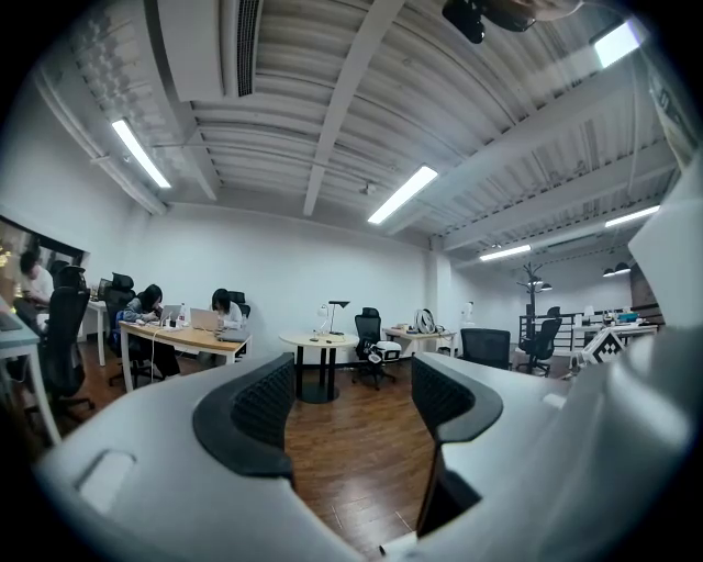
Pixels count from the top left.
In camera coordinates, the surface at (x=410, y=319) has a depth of 323.8 cm.
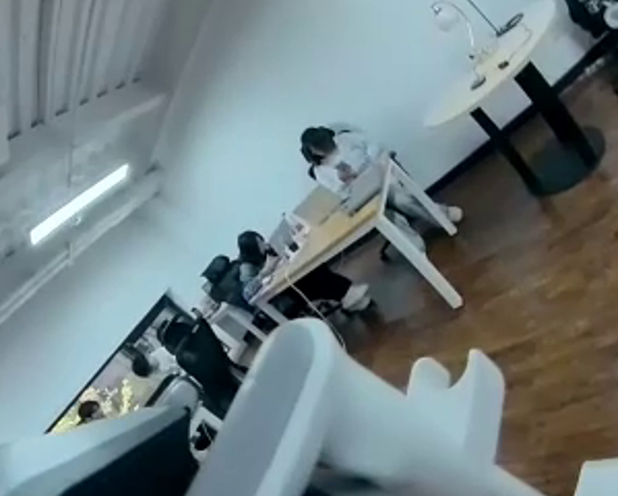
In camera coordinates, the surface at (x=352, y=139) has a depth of 253.2 cm.
